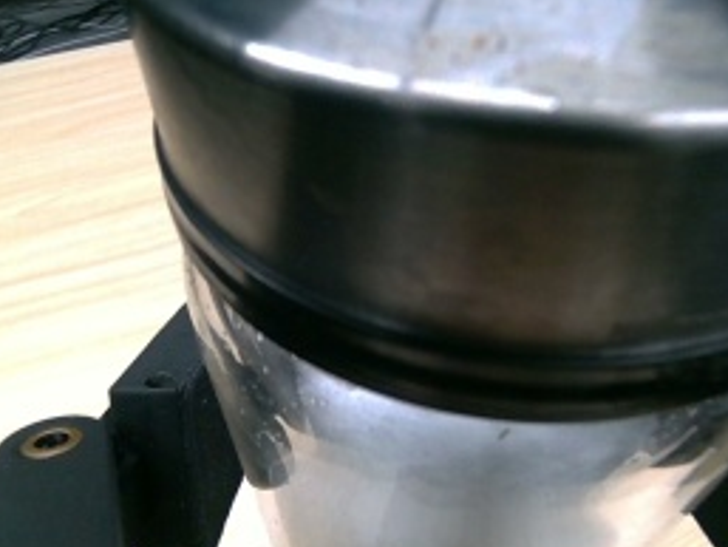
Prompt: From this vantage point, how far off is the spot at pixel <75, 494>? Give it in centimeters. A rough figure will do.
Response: I'd say 6 cm.

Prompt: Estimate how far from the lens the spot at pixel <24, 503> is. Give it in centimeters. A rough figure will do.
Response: Maybe 6 cm.

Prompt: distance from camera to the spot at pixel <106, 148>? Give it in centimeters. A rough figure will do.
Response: Close to 37 cm.

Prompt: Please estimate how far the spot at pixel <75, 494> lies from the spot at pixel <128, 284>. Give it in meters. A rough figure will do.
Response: I get 0.25 m.

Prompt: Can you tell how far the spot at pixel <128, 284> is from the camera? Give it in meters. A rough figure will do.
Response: Somewhere near 0.29 m.

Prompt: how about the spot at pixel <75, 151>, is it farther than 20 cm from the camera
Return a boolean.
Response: True

